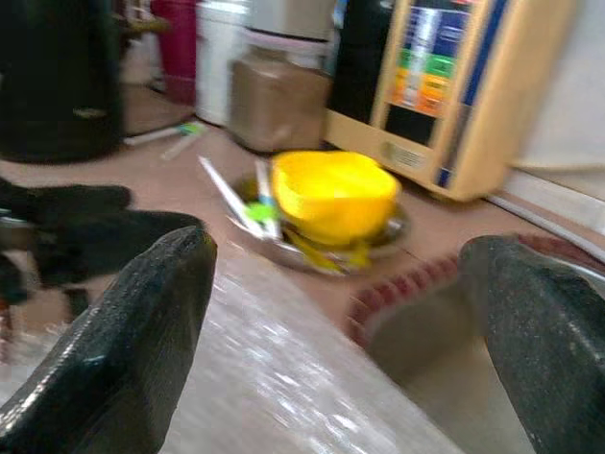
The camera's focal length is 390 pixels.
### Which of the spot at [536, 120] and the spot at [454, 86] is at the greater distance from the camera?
the spot at [536, 120]

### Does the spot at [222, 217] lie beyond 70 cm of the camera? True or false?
false

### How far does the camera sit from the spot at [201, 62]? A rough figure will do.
about 57 cm

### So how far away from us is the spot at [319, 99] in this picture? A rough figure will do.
about 49 cm

